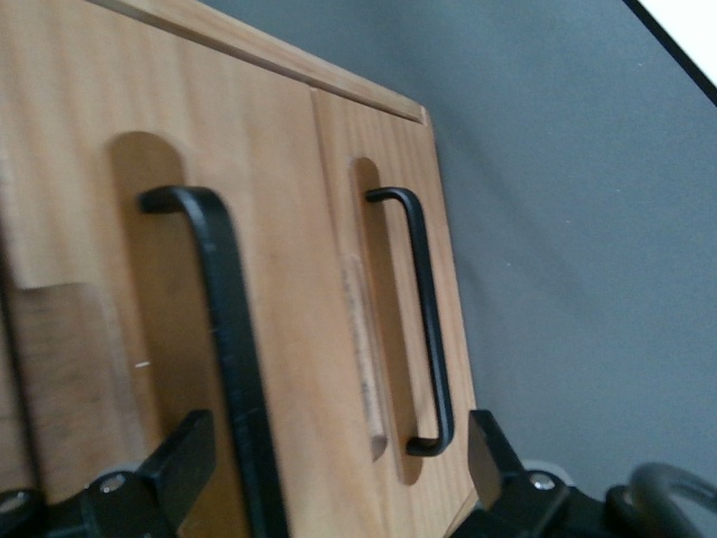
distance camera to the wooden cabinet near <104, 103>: 5.9 inches
